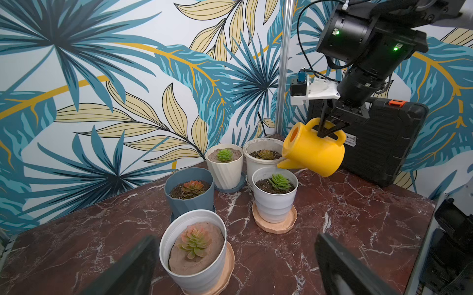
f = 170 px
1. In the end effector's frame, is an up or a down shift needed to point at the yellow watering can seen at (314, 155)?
Down
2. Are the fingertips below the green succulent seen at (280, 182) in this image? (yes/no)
Yes
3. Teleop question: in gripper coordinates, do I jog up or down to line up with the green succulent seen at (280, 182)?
Down
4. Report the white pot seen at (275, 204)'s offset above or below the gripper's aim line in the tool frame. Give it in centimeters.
23.8cm down
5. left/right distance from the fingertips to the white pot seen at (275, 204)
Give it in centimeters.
10.3cm right
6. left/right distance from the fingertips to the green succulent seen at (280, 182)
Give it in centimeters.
13.0cm right
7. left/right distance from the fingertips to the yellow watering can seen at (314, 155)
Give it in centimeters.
18.7cm right
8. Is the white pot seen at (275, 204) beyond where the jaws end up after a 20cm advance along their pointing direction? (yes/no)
Yes
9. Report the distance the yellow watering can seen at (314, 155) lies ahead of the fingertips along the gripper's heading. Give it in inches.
11.1in
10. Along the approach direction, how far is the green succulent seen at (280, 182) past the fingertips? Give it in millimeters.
324mm
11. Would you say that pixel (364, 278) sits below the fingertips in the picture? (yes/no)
Yes
